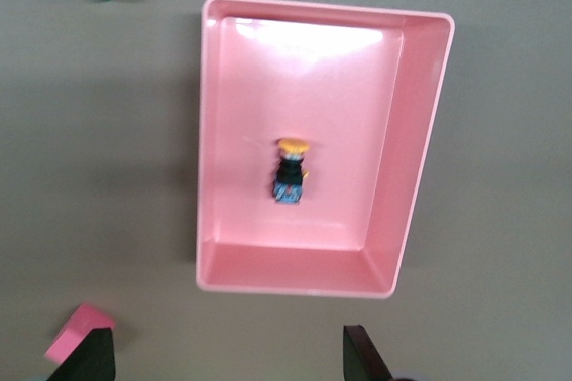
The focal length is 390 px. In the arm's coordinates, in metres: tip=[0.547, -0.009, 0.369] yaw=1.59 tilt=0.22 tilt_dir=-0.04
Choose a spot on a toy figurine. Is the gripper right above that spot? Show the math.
Toy figurine: pixel (290, 171)
Going straight down, the gripper lands at: (246, 143)
Offset right in the image ≈ 0.054 m
Offset up in the image ≈ -0.031 m
Image right, in the arm's axes = (cos(yaw), sin(yaw)) = (cos(1.59), sin(1.59)) = (-0.019, 1.000)
Image up, in the arm's axes = (-sin(yaw), cos(yaw)) = (-1.000, -0.019)
Move = offset right × image right + offset up × image up = 0.054 × (-0.019, 1.000) + (-0.031) × (-1.000, -0.019) = (0.030, 0.055) m
Target = tip + move = (0.547, -0.009) + (0.030, 0.055) = (0.577, 0.046) m
Length of the move = √(0.030² + 0.055²) = 0.063 m
Lined up (within 0.02 m)? 0.063 ≥ 0.02, so no
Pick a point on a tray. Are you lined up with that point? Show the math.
Tray: pixel (418, 158)
Going straight down, the gripper lands at: (246, 143)
Offset right in the image ≈ 0.191 m
Offset up in the image ≈ -0.002 m
Image right, in the arm's axes = (cos(yaw), sin(yaw)) = (cos(1.59), sin(1.59)) = (-0.019, 1.000)
Image up, in the arm's axes = (-sin(yaw), cos(yaw)) = (-1.000, -0.019)
Move = offset right × image right + offset up × image up = 0.191 × (-0.019, 1.000) + (-0.002) × (-1.000, -0.019) = (-0.002, 0.191) m
Target = tip + move = (0.547, -0.009) + (-0.002, 0.191) = (0.545, 0.182) m
Length of the move = √((-0.002)² + 0.191²) = 0.191 m
Lined up (within 0.02 m)? 0.191 ≥ 0.02, so no
